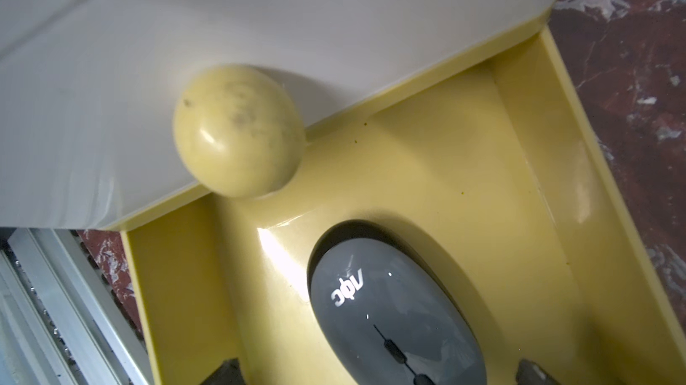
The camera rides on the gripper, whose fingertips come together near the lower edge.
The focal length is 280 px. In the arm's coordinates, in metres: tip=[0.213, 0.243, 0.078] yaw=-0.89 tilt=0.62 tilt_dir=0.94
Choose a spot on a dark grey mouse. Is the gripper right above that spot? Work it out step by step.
Dark grey mouse: pixel (396, 342)
Going straight down, the gripper lands at: (391, 346)
Offset right in the image: about 0.002 m
Offset up in the image: about 0.001 m
Image right, in the arm's axes = (cos(yaw), sin(yaw)) = (cos(-0.89), sin(-0.89)) = (0.629, -0.777)
Image up, in the arm's axes = (-sin(yaw), cos(yaw)) = (0.777, 0.629)
Move = offset right * image right + offset up * image up = 0.002 * (0.629, -0.777) + 0.001 * (0.777, 0.629) = (0.002, -0.001) m
Target = tip + move = (0.213, 0.243) + (0.002, -0.001) = (0.215, 0.242) m
Distance to move = sqrt(0.002^2 + (-0.001)^2) = 0.002 m
Lined up (within 0.02 m)? 0.002 < 0.02, so yes
